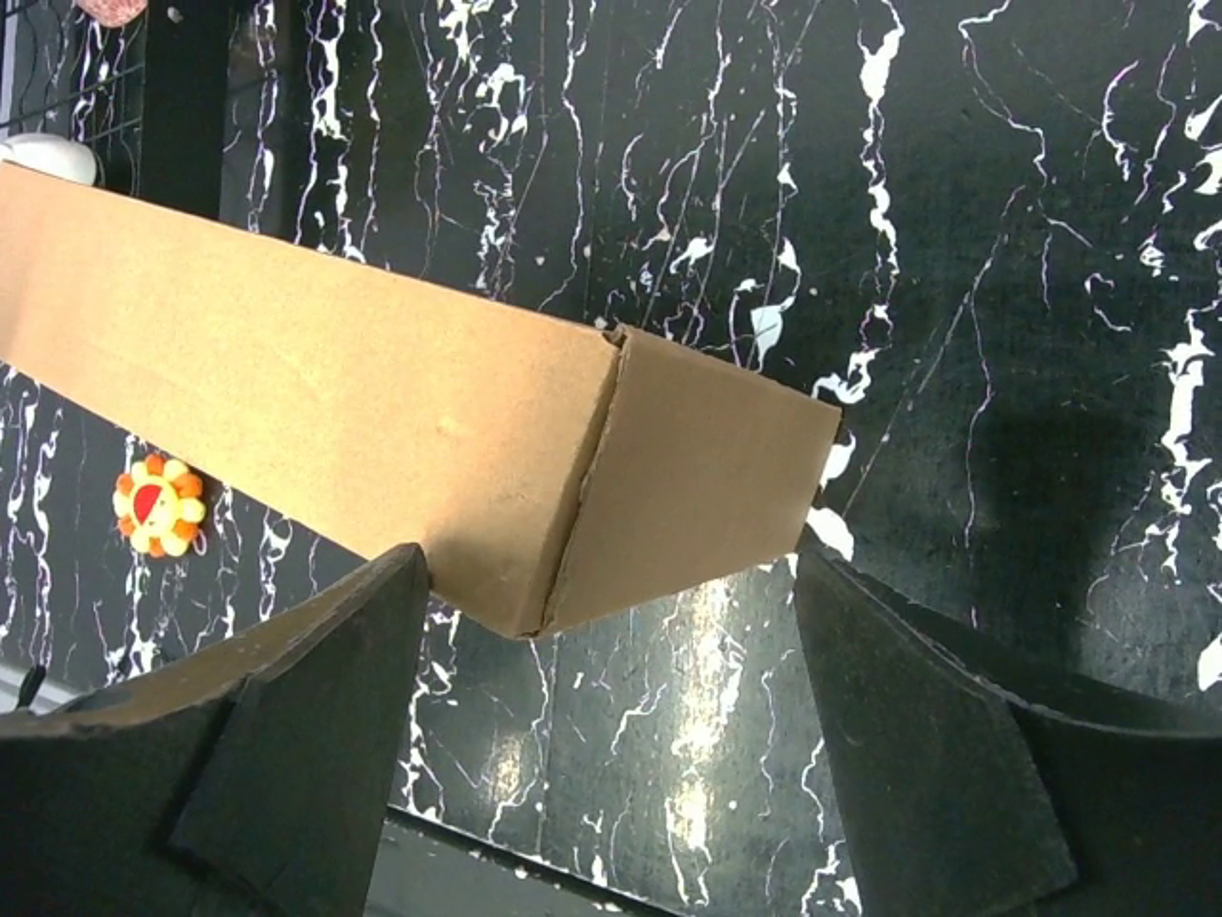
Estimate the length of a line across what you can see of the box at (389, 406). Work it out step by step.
Physical size: about 5.8 cm
Edges: (352, 549), (422, 283)
Apparent size = sqrt((422 - 352)^2 + (549 - 283)^2) = 275 px
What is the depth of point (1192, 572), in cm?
24.1
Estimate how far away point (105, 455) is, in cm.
54.2
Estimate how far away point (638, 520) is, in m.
0.163
